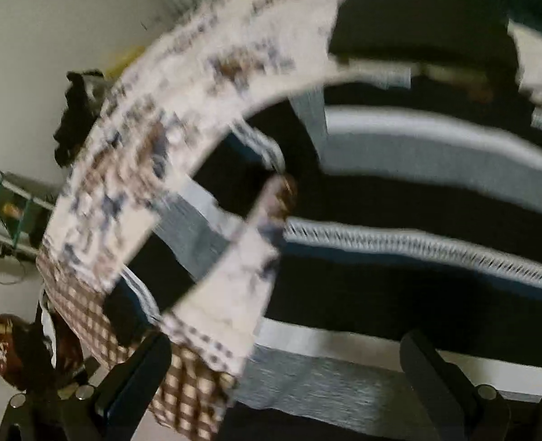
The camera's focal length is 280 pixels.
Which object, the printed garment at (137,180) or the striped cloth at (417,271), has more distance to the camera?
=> the printed garment
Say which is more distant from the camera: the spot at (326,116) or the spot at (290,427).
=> the spot at (326,116)
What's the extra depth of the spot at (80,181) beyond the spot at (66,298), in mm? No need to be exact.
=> around 146 mm
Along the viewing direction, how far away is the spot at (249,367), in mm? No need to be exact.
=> around 258 mm
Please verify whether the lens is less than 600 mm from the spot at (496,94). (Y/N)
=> Y
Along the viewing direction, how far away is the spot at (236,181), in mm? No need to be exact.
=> around 363 mm
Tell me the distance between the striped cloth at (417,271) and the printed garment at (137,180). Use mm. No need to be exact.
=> around 468 mm
